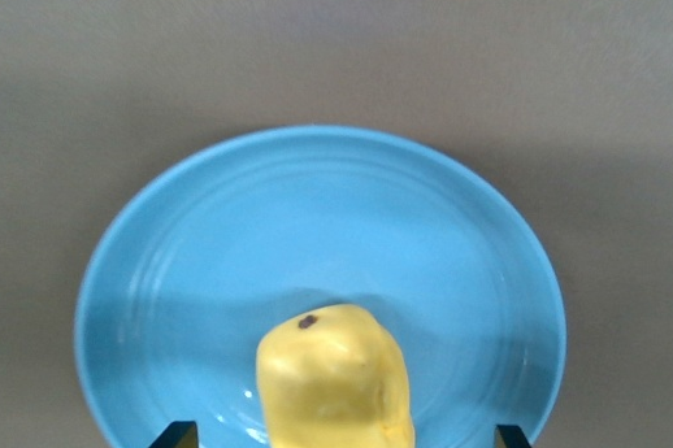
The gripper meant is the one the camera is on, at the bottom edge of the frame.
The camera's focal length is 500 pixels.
The planar move that aligns the end effector with the plate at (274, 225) is 32 mm to the left and 66 mm up.
Seen from the wrist camera, the lumpy yellow potato is offset from the fingertips by 7 mm to the left.
The plate sits 199 mm from the camera.
Aligning the fingers with the lumpy yellow potato, as seen in the wrist camera, takes a vertical move of 10 mm up.
